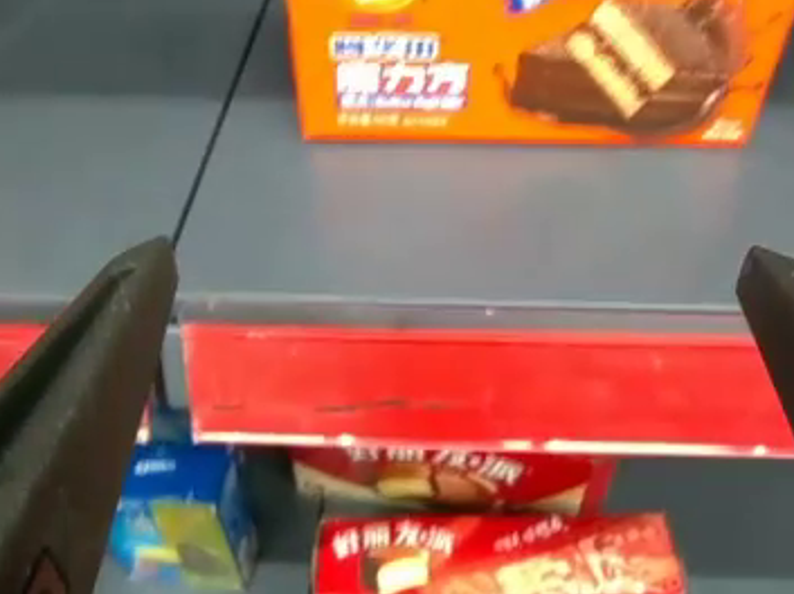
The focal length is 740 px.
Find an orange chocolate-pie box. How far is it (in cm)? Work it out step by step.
Pixel: (441, 588)
Edge pixels: (315, 591), (684, 584)
Size in the image = sqrt((684 - 315)^2 + (591 - 584)^2) = 369 px
Actual size ≈ 23.6 cm
Distance from the camera = focal length * actual size / size in the image = 740 * 23.6 / 369 = 47.3 cm
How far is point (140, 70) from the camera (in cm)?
33.7
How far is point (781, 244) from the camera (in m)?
0.25
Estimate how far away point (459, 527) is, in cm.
49.2
